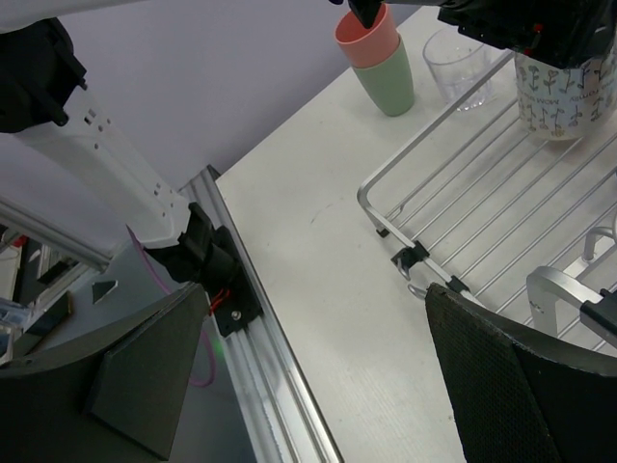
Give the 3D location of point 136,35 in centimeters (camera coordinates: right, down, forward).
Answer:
(-28.4, -32.0, 59.2)

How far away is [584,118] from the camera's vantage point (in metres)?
0.359

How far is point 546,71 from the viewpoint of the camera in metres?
0.329

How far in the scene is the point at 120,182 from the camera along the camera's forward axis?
0.382 metres

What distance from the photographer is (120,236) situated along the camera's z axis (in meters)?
0.800

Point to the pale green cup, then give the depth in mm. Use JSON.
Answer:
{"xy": [390, 82], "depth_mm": 540}

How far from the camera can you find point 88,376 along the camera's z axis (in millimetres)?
77

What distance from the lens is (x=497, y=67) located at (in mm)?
418

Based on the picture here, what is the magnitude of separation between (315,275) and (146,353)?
42.0cm

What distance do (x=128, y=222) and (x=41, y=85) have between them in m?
0.162

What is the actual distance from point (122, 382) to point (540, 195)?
17.79 inches

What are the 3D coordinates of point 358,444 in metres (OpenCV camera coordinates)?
(0.043, 0.210, 0.384)

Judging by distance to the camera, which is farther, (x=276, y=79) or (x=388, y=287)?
(x=276, y=79)

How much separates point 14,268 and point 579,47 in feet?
11.481

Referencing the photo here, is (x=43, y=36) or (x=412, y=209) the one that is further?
(x=412, y=209)

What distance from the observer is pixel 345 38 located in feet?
1.709

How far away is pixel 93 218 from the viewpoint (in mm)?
752

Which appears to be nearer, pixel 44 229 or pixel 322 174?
pixel 322 174
